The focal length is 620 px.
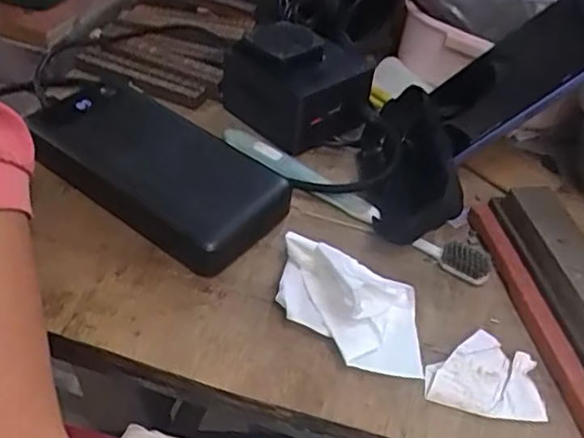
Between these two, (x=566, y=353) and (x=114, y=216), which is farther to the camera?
(x=114, y=216)

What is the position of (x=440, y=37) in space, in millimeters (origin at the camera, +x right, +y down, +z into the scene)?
(103, -126, 434)

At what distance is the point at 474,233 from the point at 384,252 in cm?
5.7

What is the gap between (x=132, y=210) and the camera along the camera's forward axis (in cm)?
33.9

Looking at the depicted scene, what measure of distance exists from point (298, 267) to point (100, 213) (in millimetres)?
116

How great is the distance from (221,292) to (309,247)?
0.166 ft

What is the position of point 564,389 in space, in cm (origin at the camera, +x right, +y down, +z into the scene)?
(12.9, 8.1, 29.6)

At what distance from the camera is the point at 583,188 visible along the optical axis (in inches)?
15.93

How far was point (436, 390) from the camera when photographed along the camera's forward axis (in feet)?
0.94

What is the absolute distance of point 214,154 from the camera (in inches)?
14.08

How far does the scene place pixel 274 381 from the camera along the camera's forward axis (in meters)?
0.28

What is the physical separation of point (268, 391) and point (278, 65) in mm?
197

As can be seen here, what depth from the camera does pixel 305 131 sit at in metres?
0.40

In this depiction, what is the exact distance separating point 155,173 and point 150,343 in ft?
0.31

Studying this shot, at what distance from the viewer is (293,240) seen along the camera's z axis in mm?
322

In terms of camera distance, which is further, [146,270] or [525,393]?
[146,270]

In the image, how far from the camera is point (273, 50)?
15.20 inches

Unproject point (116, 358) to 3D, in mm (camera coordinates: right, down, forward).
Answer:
(-82, 65, 291)

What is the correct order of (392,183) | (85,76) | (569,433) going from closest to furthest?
(569,433) → (392,183) → (85,76)

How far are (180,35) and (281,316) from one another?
27.2 cm

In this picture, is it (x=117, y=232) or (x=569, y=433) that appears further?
(x=117, y=232)

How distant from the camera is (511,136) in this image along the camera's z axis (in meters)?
0.45

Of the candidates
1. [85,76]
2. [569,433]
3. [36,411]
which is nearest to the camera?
[36,411]
